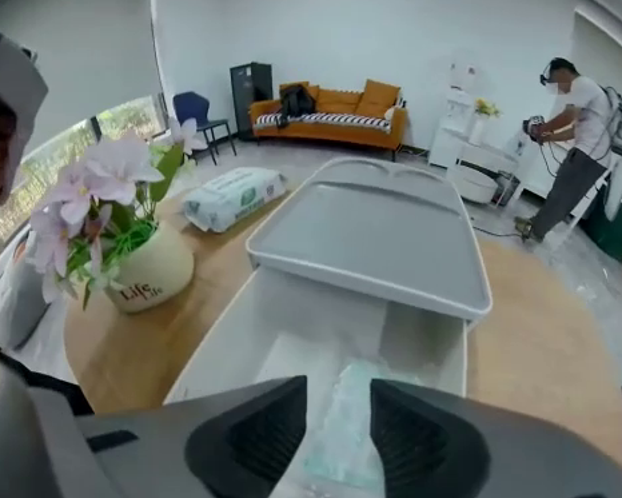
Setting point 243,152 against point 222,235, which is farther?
point 243,152

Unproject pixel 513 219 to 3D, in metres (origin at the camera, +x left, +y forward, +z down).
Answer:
(-1.666, 1.197, -0.323)

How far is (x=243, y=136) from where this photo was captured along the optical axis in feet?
9.404

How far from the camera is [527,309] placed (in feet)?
0.585

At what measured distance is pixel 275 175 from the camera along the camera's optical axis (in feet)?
1.280

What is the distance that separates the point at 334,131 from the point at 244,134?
1.548 m

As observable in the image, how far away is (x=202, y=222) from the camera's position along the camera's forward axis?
33.5 centimetres

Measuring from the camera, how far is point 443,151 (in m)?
1.879

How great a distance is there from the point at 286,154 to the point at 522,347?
2.432 metres

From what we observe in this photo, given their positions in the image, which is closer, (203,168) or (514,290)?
(514,290)

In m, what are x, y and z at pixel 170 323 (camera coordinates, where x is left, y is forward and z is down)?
(0.183, 0.224, 0.088)

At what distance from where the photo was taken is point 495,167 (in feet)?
5.978

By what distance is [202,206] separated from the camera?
320 millimetres

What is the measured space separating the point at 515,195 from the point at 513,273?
2298mm

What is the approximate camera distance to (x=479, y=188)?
1.184 metres

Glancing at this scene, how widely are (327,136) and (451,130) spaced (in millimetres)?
1334

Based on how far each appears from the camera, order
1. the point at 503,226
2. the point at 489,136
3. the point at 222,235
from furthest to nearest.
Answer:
the point at 489,136, the point at 503,226, the point at 222,235

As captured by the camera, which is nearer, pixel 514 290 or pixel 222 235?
pixel 514 290

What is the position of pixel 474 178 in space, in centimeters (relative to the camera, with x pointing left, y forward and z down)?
(-125.4, 126.1, -61.4)

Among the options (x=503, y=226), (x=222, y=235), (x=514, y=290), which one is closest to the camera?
(x=514, y=290)

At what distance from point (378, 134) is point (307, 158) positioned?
0.756m

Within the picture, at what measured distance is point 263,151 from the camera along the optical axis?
92.52 inches

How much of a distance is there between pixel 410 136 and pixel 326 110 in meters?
1.077
